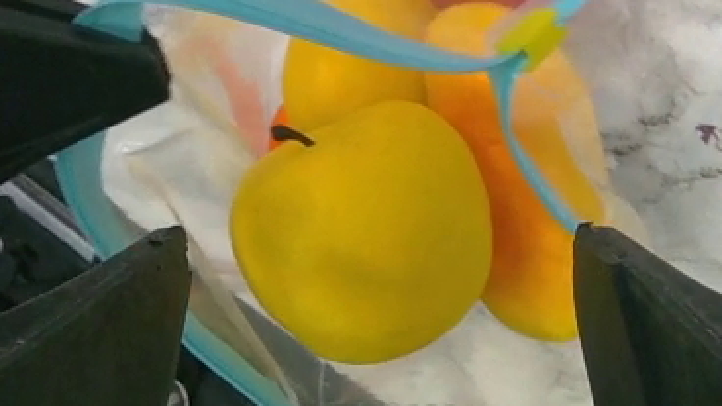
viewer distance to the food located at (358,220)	7.8 inches
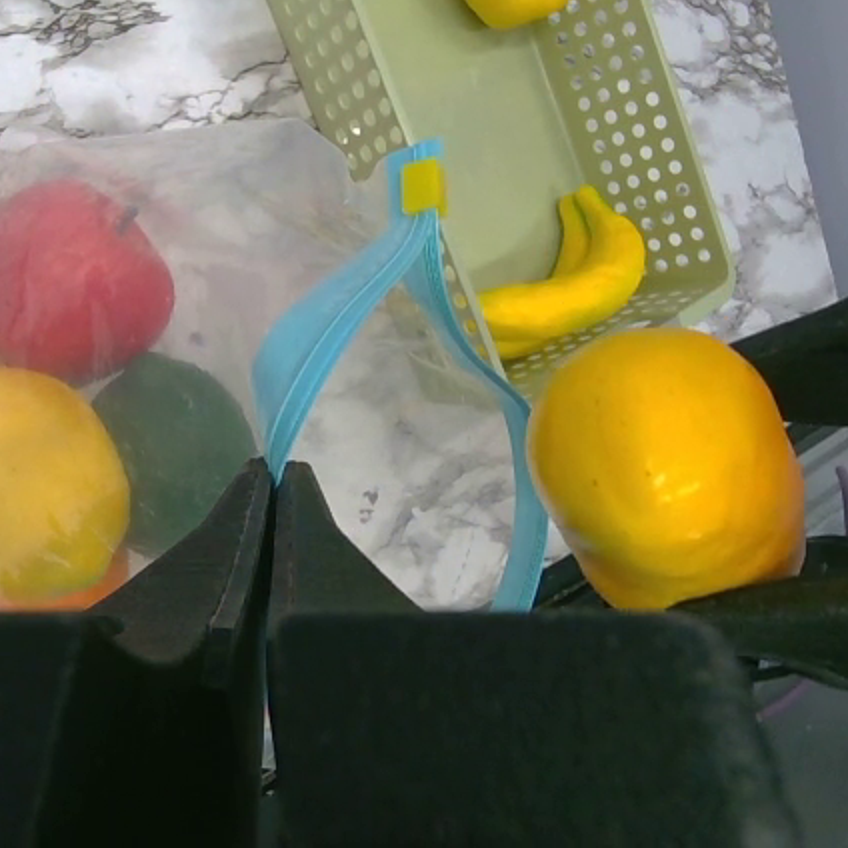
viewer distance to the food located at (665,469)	5.2 inches
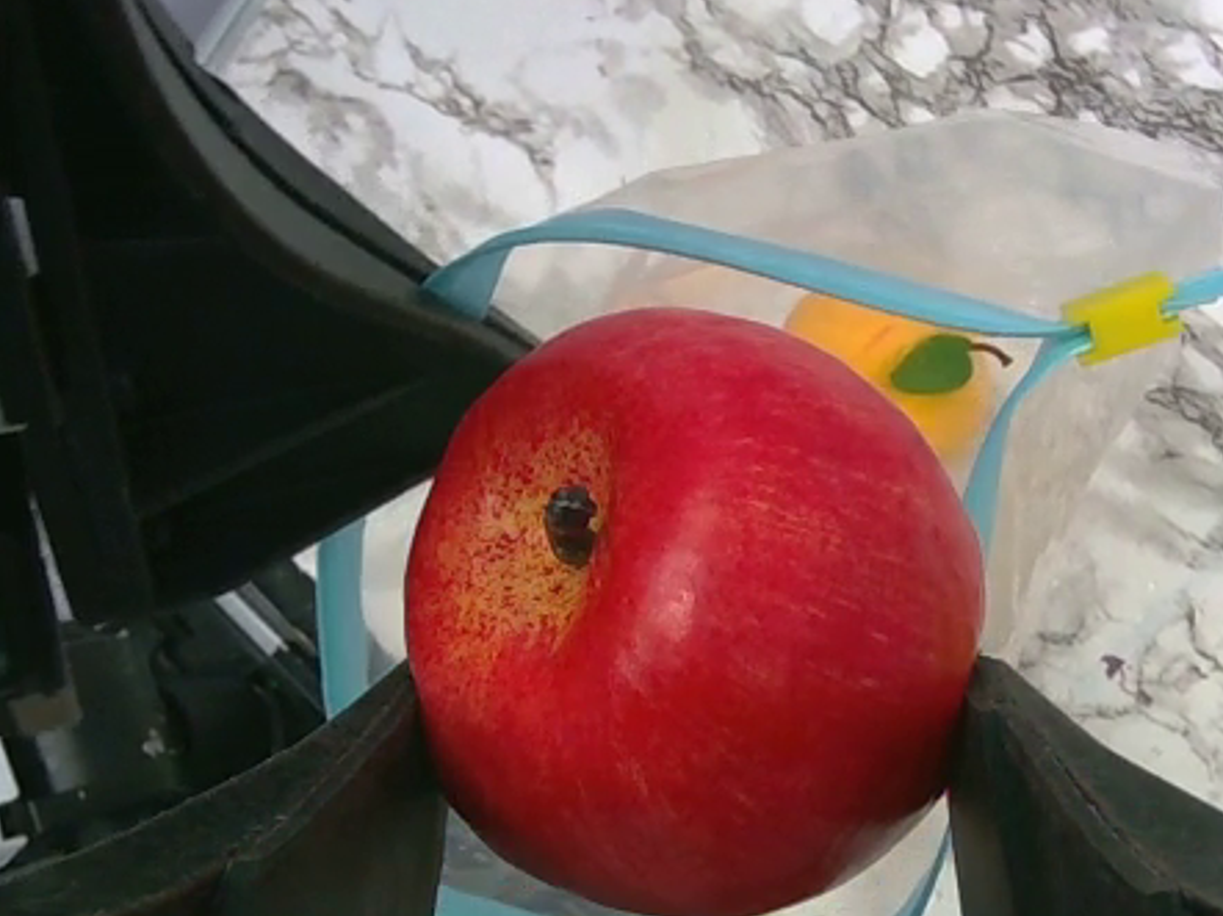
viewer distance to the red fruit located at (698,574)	4.4 inches
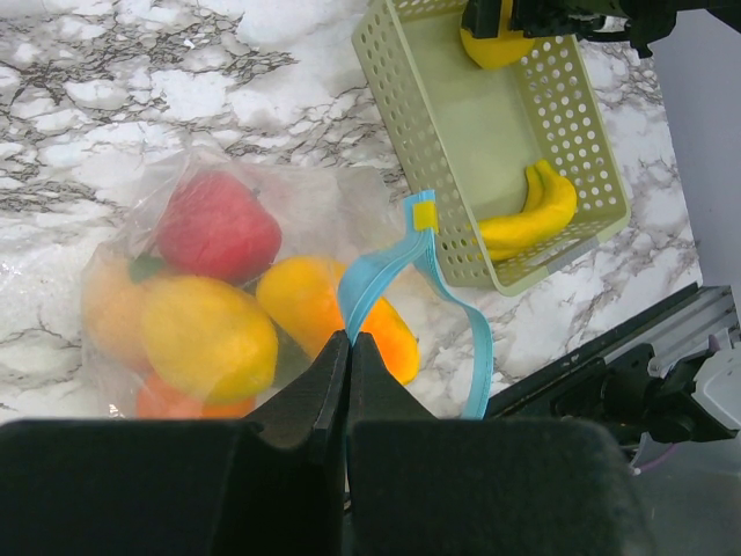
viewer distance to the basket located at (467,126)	19.3 inches
